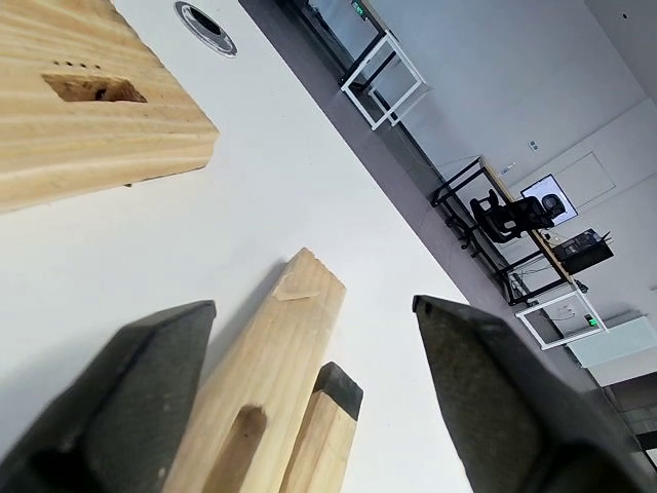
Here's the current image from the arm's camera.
more distant of the point at (111, 351) / the point at (154, 229) = The point at (154, 229).
measured distance the point at (111, 351) to the point at (152, 430) = 0.019 m.
the point at (396, 472) camera depth = 0.176 m.
